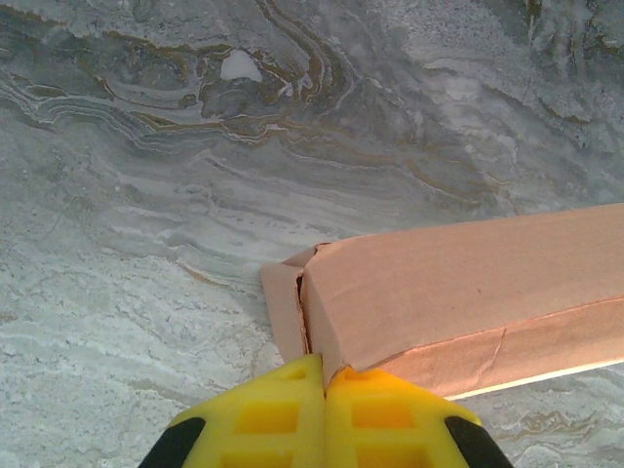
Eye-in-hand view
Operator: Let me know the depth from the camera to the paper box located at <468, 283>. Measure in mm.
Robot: 102
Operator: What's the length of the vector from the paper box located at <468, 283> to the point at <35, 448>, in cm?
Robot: 19.6
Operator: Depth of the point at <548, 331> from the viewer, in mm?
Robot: 104
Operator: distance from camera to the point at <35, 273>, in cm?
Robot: 17.5
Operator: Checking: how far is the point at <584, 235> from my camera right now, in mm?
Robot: 118
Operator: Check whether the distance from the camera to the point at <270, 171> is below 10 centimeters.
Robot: nope
